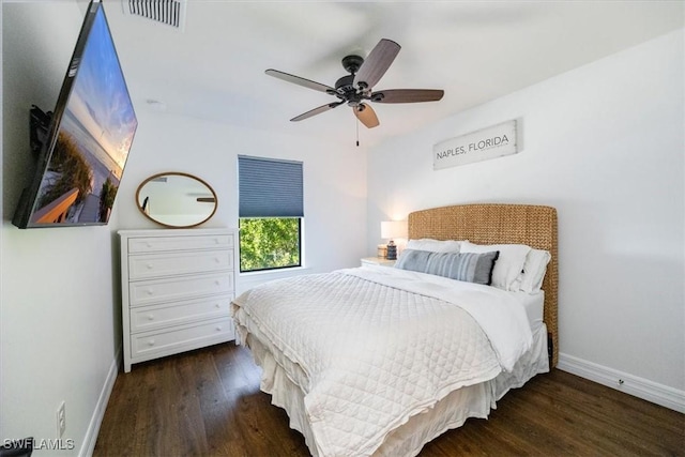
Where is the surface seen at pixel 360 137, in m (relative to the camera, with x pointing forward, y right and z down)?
(4.09, 0.25, -1.28)

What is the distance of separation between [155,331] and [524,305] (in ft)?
10.3

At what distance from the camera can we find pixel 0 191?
83 centimetres

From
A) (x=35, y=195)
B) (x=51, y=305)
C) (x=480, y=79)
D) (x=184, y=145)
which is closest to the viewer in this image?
(x=35, y=195)

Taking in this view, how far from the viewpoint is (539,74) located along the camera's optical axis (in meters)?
2.42

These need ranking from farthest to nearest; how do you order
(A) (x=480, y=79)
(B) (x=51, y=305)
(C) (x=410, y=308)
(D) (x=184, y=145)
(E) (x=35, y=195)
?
1. (D) (x=184, y=145)
2. (A) (x=480, y=79)
3. (C) (x=410, y=308)
4. (B) (x=51, y=305)
5. (E) (x=35, y=195)

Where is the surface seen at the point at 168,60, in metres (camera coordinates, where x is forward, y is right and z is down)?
(2.14, -1.28, -1.23)

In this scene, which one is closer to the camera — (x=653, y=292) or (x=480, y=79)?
(x=653, y=292)

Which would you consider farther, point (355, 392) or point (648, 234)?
point (648, 234)

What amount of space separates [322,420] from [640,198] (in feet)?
8.38

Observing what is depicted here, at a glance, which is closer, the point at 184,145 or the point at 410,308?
the point at 410,308

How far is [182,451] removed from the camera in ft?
5.38

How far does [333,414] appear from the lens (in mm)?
1225

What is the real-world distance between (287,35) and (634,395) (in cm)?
345

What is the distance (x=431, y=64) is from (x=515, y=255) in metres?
1.66

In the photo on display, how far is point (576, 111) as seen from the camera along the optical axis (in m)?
2.37

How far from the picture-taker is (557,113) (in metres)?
2.47

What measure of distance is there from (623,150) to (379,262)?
2425 mm

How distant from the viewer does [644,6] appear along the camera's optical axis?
5.53 ft

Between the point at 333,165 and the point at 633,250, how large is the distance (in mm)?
3320

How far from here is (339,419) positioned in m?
1.23

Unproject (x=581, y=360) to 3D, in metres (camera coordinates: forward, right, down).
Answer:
(2.36, 1.94, 1.07)

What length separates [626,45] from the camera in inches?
80.7
